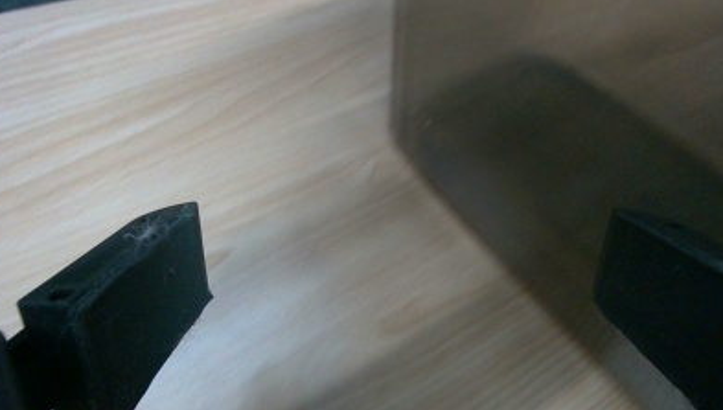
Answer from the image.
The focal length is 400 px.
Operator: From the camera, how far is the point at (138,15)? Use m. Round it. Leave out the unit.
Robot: 0.23
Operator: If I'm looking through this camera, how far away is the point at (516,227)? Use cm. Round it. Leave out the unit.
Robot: 16
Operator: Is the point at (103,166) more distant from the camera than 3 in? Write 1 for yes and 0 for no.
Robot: 1
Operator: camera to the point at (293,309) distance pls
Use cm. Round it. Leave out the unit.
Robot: 14
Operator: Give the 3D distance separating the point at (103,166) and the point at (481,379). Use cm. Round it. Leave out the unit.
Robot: 17
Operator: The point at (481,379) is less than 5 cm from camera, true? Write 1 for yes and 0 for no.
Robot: 0
